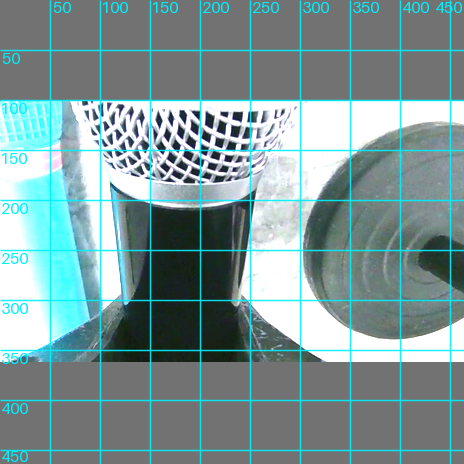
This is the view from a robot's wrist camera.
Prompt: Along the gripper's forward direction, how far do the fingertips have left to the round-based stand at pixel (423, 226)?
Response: about 29 mm

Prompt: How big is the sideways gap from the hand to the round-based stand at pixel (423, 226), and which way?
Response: right: 104 mm

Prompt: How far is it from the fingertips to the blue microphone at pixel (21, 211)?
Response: about 70 mm

